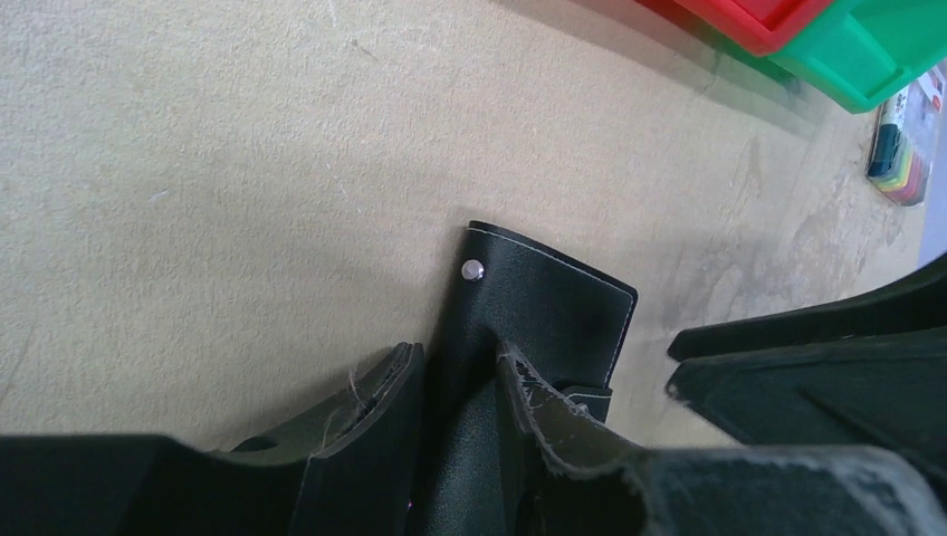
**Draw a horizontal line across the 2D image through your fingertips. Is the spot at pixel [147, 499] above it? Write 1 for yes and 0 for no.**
0

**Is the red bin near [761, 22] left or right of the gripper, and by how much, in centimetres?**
right by 12.0

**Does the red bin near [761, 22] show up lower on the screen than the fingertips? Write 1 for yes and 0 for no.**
0

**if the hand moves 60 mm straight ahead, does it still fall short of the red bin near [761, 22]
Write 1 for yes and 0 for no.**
1

